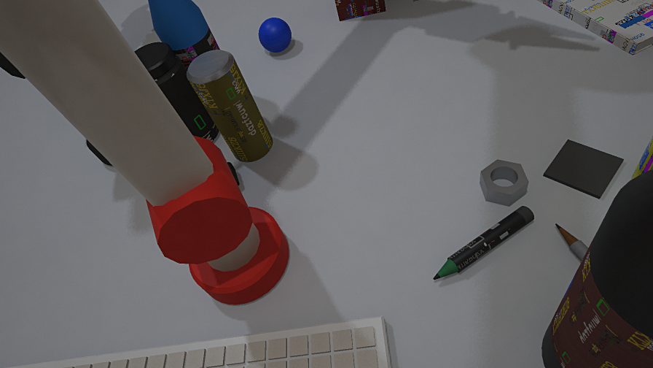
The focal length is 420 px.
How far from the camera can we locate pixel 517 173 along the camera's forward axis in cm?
40.9

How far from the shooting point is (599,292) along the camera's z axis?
207 millimetres

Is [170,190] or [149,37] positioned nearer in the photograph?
[170,190]

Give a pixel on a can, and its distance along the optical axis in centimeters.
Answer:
(230, 104), 45.6 centimeters

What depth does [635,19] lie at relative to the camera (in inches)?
19.90

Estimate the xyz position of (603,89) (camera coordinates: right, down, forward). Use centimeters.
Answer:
(30.9, -10.5, 47.3)

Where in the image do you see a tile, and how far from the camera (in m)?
(583, 168), 0.415 m

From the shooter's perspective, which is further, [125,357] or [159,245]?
[125,357]

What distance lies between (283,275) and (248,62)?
382 millimetres

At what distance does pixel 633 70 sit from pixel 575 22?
0.11 m

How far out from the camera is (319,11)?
0.71 meters

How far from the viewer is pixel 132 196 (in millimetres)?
544

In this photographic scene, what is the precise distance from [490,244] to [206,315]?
27.8 centimetres

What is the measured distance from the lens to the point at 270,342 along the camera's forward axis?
36.8cm

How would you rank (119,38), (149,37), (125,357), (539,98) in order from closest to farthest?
1. (119,38)
2. (125,357)
3. (539,98)
4. (149,37)

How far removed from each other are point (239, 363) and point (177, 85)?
31.2 centimetres

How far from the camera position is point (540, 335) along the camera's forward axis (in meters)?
0.34

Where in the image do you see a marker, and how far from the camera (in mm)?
(486,242), 380 mm

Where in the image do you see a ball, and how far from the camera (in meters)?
(275, 34), 0.626 meters

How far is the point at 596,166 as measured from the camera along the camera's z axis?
1.353ft

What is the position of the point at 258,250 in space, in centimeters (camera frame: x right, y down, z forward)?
(-6.5, 6.3, 40.7)
